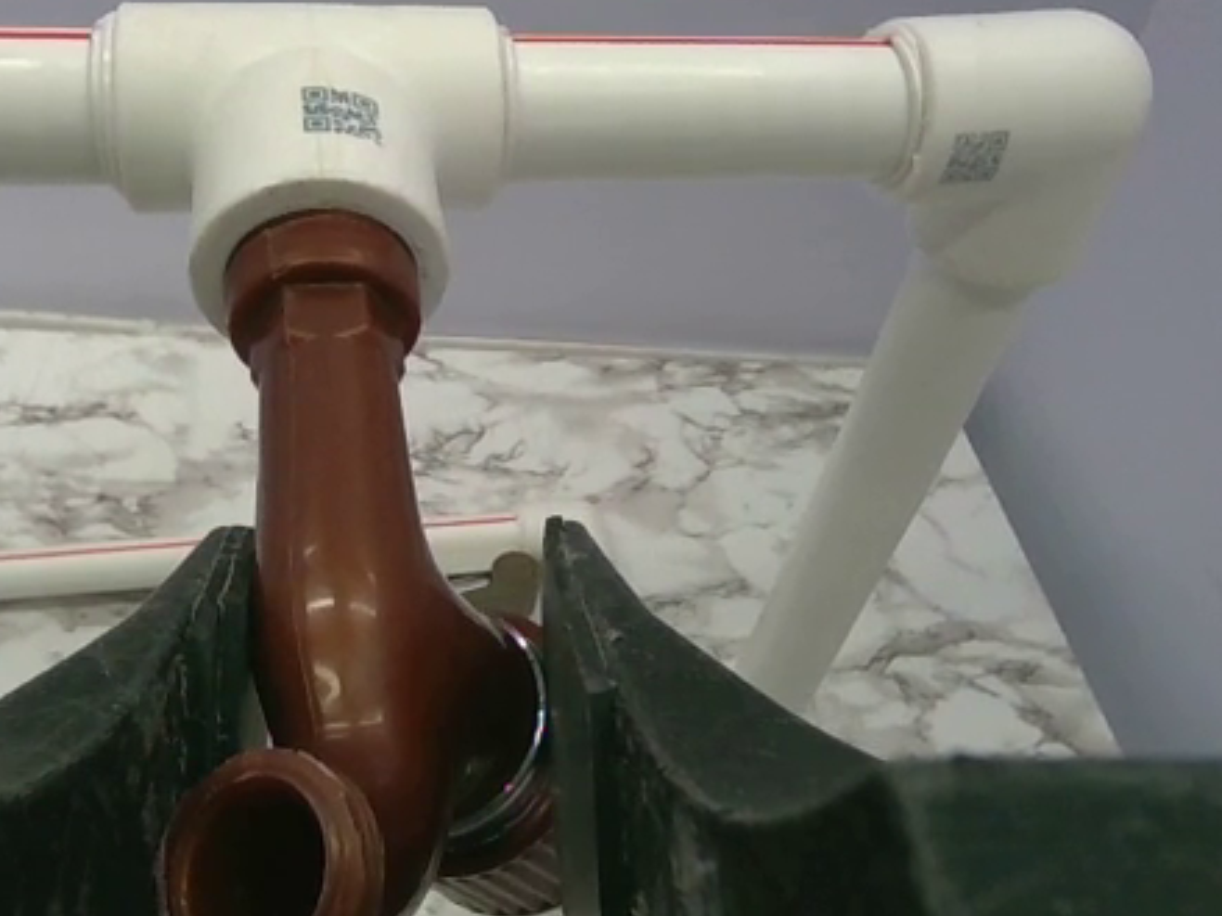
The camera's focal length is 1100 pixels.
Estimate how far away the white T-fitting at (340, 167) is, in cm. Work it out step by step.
True size ~ 6.2 cm
Edge pixels: (104, 167), (502, 167)
Size in pixels = 502 - 104 = 398 px
Distance = focal length * true size / size in pixels = 1100 * 6.2 / 398 = 17.1 cm
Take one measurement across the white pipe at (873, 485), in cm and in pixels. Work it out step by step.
True size ~ 2.5 cm
Edge pixels: (828, 463), (918, 507)
Size in pixels = sqrt((918 - 828)**2 + (507 - 463)**2) = 100 px
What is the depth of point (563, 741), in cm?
10.0
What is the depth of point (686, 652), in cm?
9.8
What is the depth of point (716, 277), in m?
0.706
